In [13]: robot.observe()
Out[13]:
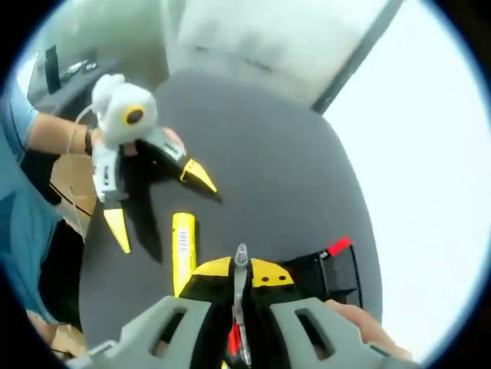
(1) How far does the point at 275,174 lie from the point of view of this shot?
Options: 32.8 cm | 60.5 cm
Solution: 32.8 cm
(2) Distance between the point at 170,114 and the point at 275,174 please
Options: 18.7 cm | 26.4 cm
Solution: 26.4 cm
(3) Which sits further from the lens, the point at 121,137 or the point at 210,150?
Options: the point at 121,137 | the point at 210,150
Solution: the point at 210,150
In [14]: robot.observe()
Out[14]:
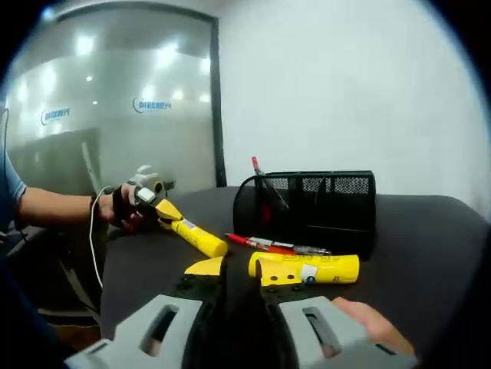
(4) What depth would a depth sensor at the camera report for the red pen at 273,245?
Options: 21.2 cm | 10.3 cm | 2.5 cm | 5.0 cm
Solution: 21.2 cm
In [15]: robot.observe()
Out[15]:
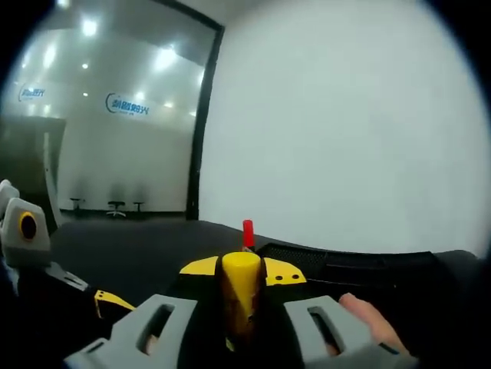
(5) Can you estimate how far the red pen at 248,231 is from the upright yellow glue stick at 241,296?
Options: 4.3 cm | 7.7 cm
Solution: 7.7 cm
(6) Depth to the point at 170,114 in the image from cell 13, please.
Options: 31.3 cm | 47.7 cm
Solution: 31.3 cm
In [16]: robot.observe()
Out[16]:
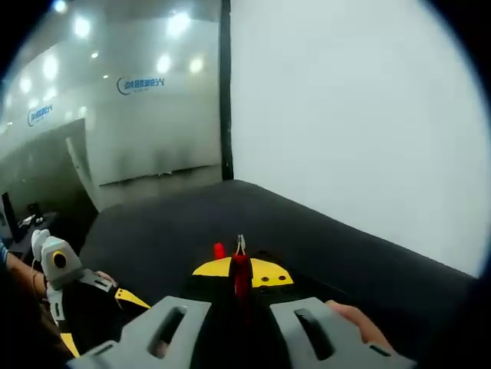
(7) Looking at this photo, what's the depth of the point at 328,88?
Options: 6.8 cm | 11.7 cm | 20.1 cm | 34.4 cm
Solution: 34.4 cm
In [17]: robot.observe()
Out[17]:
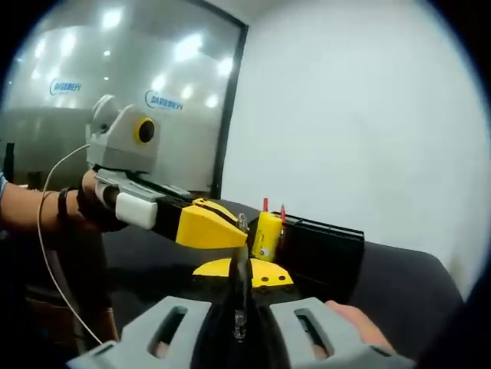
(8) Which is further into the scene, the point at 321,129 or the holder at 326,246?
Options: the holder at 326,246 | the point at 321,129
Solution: the point at 321,129
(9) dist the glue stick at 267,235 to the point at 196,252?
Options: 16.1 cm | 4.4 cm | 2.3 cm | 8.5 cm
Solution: 16.1 cm
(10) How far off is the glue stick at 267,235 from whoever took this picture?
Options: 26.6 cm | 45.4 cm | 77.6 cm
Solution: 26.6 cm
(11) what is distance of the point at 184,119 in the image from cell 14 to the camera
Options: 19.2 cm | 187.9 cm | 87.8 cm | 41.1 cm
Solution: 87.8 cm
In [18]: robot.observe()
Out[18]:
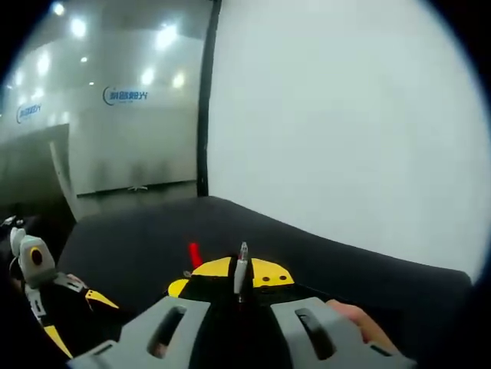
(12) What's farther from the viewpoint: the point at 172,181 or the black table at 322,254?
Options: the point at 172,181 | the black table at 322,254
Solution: the point at 172,181
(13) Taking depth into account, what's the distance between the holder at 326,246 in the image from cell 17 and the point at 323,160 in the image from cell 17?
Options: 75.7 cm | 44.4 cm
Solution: 44.4 cm
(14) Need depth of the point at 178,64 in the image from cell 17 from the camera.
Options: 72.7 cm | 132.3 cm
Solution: 72.7 cm
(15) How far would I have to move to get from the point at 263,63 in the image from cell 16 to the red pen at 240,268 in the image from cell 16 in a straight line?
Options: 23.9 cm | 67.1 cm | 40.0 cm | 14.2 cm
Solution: 67.1 cm
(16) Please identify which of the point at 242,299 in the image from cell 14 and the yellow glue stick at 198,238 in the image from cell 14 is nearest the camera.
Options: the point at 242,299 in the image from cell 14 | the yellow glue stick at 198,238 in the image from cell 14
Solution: the point at 242,299 in the image from cell 14
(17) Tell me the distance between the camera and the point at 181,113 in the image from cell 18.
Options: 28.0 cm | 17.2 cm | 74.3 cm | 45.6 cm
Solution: 74.3 cm
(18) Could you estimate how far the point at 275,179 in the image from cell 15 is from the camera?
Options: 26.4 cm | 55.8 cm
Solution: 55.8 cm
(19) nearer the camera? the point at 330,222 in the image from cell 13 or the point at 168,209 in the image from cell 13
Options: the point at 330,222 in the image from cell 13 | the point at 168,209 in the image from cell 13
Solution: the point at 168,209 in the image from cell 13
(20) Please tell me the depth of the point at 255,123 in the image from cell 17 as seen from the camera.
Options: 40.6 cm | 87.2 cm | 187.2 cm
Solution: 87.2 cm
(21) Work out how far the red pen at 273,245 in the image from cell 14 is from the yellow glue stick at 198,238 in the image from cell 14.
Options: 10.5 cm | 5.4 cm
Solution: 10.5 cm
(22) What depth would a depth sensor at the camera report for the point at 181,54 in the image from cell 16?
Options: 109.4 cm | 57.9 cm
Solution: 57.9 cm
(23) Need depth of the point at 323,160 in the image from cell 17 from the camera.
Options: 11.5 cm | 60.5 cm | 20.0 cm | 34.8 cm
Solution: 60.5 cm
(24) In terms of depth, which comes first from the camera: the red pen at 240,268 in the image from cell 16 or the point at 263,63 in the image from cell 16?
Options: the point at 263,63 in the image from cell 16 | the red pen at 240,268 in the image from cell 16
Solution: the red pen at 240,268 in the image from cell 16
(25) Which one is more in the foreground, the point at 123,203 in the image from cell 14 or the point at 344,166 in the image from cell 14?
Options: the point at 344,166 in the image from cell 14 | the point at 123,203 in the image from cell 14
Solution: the point at 123,203 in the image from cell 14
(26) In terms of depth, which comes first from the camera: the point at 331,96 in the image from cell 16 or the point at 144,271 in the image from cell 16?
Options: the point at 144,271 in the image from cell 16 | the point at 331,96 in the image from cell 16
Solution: the point at 144,271 in the image from cell 16
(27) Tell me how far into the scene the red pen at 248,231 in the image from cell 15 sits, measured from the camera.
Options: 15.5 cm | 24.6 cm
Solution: 15.5 cm
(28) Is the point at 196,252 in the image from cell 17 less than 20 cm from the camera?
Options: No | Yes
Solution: No
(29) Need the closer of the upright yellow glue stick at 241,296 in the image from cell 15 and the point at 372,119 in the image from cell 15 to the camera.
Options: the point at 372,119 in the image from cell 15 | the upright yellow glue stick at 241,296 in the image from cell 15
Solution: the upright yellow glue stick at 241,296 in the image from cell 15
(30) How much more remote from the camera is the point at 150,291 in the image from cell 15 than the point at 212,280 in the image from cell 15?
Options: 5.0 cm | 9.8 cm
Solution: 9.8 cm
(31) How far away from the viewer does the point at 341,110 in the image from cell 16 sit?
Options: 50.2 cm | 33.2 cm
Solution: 33.2 cm
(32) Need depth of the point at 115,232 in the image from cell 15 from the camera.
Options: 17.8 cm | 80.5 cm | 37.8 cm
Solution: 37.8 cm
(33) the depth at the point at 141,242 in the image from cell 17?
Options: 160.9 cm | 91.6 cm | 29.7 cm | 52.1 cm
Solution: 29.7 cm
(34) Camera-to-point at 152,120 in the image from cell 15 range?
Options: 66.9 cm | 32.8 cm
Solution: 66.9 cm
